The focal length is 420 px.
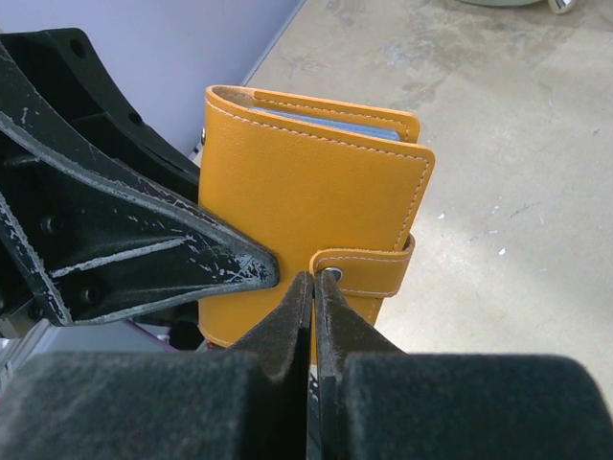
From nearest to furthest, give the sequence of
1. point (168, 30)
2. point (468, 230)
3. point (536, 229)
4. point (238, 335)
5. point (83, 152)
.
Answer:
point (83, 152) < point (238, 335) < point (536, 229) < point (468, 230) < point (168, 30)

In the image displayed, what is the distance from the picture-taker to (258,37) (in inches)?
27.79

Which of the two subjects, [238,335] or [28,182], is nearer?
[28,182]

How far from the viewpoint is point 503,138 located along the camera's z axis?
1.370 feet

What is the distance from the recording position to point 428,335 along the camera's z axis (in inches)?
15.93

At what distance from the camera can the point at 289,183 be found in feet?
0.447

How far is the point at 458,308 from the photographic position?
0.397 metres

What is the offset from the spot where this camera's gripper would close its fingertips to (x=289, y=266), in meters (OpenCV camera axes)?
(-0.009, -0.004, 0.002)

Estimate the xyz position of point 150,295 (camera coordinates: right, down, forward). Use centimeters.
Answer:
(-5.9, 2.5, 15.9)

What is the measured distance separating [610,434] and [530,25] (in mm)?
514

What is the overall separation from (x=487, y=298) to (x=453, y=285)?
3.4 cm

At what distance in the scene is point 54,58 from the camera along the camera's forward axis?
0.151 metres

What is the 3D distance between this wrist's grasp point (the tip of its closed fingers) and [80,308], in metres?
0.087

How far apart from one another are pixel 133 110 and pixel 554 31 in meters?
0.437

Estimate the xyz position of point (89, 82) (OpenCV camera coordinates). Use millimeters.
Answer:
(-81, -55, 158)

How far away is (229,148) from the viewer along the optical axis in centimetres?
13.4

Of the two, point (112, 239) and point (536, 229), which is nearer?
point (112, 239)

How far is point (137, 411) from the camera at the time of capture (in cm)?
3.1

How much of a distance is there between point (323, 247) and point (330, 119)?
0.044 meters

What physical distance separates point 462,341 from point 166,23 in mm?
583

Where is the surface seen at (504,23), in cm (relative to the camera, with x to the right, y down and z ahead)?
(21.8, -22.8, 45.2)

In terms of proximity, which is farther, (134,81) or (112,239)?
(134,81)

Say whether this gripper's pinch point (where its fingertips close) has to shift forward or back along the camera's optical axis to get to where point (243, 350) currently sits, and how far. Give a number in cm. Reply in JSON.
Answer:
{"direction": "back", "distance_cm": 6.9}

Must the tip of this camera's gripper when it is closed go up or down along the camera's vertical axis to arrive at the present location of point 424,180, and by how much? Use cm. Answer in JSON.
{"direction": "up", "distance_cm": 3.3}

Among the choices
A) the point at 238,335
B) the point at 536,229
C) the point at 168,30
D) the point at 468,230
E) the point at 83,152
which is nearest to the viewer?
the point at 83,152

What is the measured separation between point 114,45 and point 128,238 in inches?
21.80

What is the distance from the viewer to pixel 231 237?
0.475 feet
